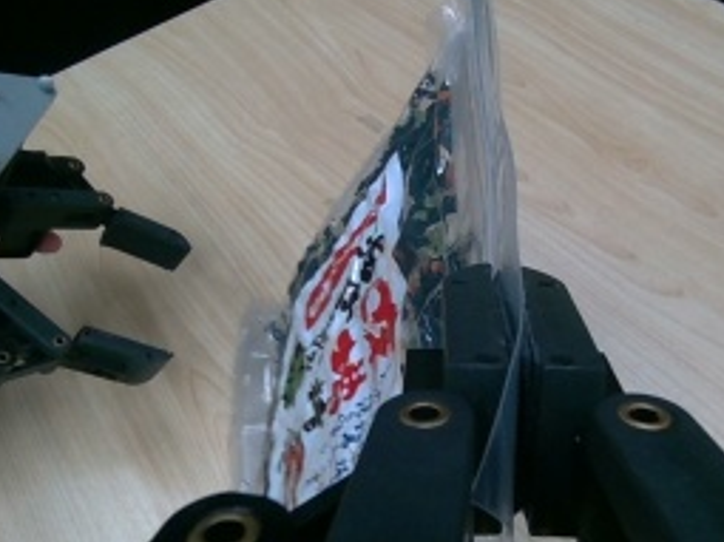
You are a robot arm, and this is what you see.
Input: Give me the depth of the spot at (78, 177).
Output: It's roughly 32.3 centimeters from the lens.
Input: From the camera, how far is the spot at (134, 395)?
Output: I'd say 33.2 centimeters.
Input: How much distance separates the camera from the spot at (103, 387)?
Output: Estimated at 33.9 centimeters.
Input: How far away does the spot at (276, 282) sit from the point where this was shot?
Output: 35.9 centimeters, roughly.
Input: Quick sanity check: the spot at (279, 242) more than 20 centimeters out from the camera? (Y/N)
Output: Y
